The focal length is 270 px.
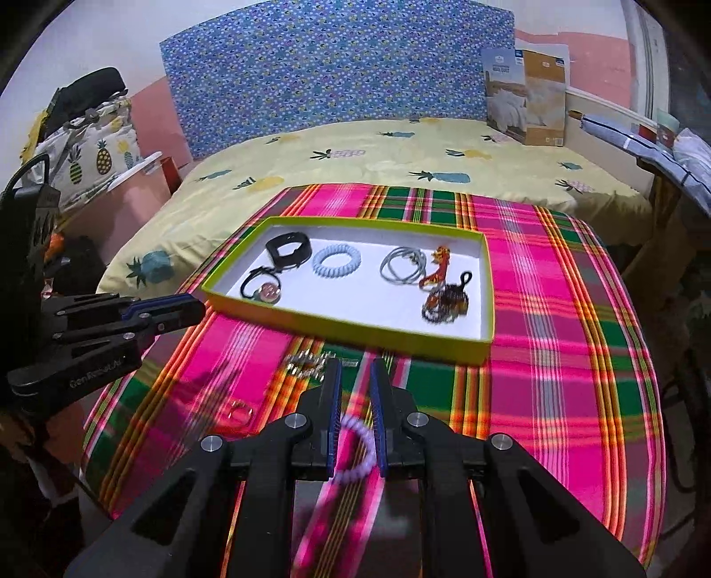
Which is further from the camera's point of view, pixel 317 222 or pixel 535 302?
pixel 317 222

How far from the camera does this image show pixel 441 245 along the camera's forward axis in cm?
30.1

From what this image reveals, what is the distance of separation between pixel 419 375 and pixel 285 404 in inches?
4.23

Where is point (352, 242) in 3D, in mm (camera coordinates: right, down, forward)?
(-2, -71, 338)

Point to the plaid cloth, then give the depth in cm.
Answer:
(556, 356), 19.3 cm

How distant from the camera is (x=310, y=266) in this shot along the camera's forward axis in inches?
12.32

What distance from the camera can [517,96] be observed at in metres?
0.864

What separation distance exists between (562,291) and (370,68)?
55.53 inches

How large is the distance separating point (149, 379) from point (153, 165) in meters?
1.116

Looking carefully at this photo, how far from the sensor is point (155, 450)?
6.42 inches

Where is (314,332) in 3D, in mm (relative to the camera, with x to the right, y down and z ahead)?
(-35, 30, 235)

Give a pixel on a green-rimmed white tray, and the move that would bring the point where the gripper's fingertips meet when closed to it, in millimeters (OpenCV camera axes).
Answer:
(347, 331), offset (-7, -10, 89)

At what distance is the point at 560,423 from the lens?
0.152 metres

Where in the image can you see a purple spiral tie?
(356, 449)

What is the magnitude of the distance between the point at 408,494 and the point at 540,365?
5.97 inches

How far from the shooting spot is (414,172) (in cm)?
70.0

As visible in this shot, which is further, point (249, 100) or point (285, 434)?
point (249, 100)

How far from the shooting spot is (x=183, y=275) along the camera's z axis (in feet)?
1.907

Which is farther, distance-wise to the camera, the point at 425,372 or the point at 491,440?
the point at 425,372

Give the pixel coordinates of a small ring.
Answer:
[240, 411]

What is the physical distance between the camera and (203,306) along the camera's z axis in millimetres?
173
